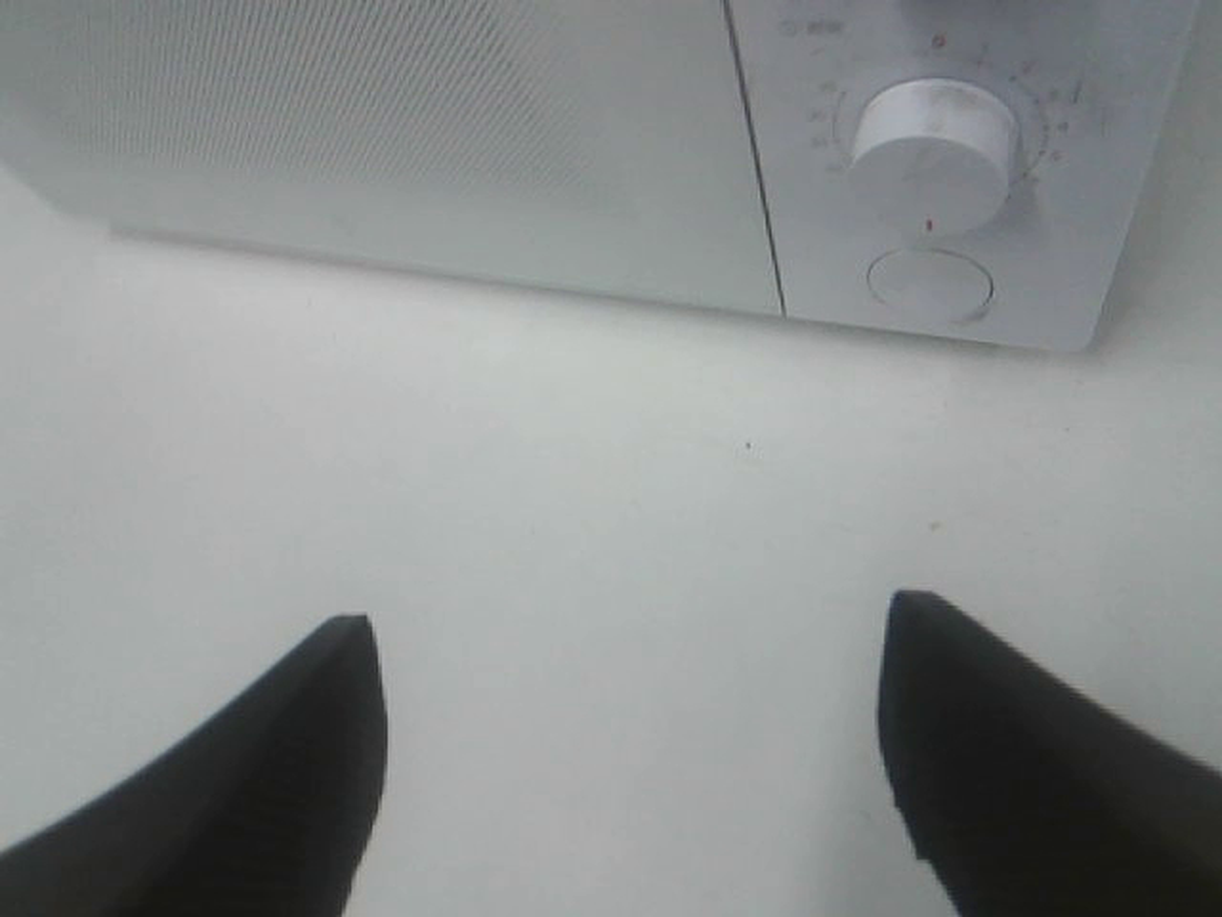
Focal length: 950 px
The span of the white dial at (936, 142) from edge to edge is 4 centimetres.
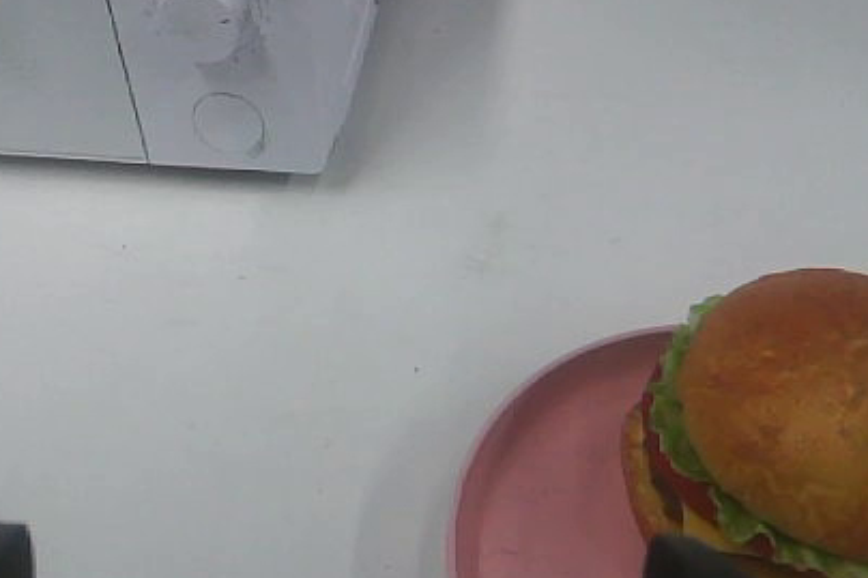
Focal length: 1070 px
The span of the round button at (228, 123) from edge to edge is 4 centimetres.
